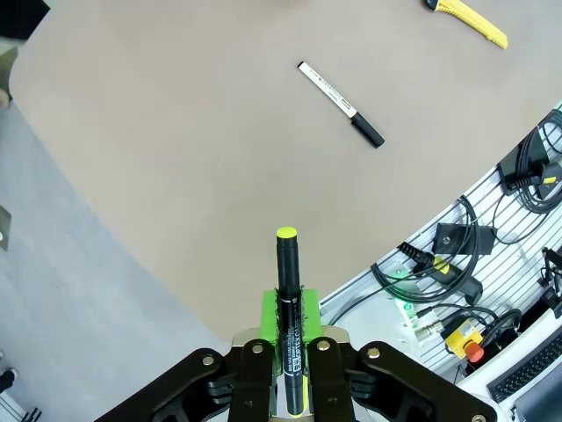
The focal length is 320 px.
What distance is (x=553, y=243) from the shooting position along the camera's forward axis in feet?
1.955

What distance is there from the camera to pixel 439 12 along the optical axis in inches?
12.33

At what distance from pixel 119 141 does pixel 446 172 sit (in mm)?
438

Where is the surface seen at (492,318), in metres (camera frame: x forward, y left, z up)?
(0.637, -0.503, -0.226)

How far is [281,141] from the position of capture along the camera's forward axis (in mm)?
374

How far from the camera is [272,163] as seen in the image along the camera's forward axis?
38.2cm

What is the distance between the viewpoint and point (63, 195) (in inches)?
48.05

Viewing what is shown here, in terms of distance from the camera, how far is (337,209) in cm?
40.5

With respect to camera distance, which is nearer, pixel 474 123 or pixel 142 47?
pixel 142 47

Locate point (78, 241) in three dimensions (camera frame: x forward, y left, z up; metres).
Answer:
(1.299, 0.996, -0.074)

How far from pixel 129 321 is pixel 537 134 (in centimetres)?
177.9

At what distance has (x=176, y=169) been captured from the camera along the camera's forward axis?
0.381 m

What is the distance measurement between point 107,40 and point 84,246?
127.9 cm

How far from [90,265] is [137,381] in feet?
2.626

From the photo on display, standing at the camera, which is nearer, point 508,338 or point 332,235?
point 332,235

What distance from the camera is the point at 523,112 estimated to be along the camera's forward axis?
35.8 cm

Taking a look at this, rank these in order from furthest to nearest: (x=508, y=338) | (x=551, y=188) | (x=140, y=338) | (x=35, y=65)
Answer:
1. (x=140, y=338)
2. (x=508, y=338)
3. (x=551, y=188)
4. (x=35, y=65)
